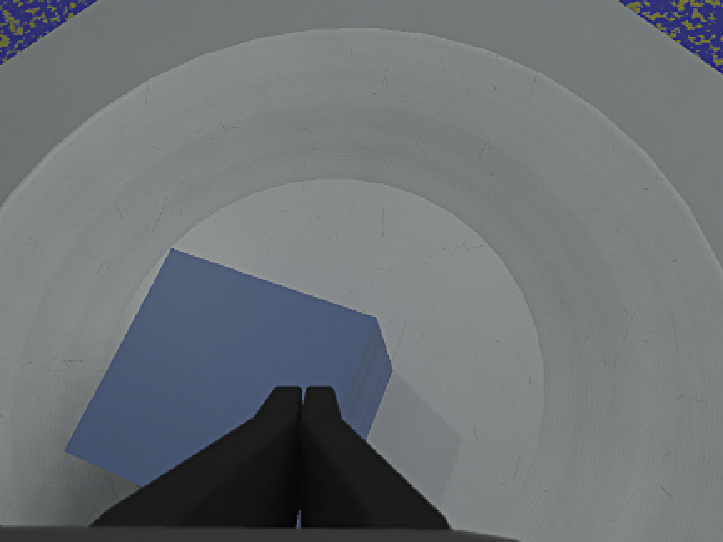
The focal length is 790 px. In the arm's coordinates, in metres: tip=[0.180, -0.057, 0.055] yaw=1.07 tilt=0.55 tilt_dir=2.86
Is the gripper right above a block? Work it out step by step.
Block: pixel (222, 366)
Spot straight below the gripper: (349, 490)
Error right in the picture ≈ -0.025 m
Error up in the picture ≈ 0.023 m
Picture right, in the arm's axes = (cos(yaw), sin(yaw)) = (cos(1.07), sin(1.07)) = (0.480, 0.877)
Picture up, in the arm's axes = (-sin(yaw), cos(yaw)) = (-0.877, 0.480)
Move = error right · picture right + error up · picture up = -0.025 · (0.480, 0.877) + 0.023 · (-0.877, 0.480) = (-0.032, -0.011) m
New position = tip + move = (0.180, -0.057) + (-0.032, -0.011) = (0.148, -0.068) m
Length of the move = √((-0.032)² + (-0.011)²) = 0.034 m
Lined up (within 0.02 m)? 0.034 ≥ 0.02, so no
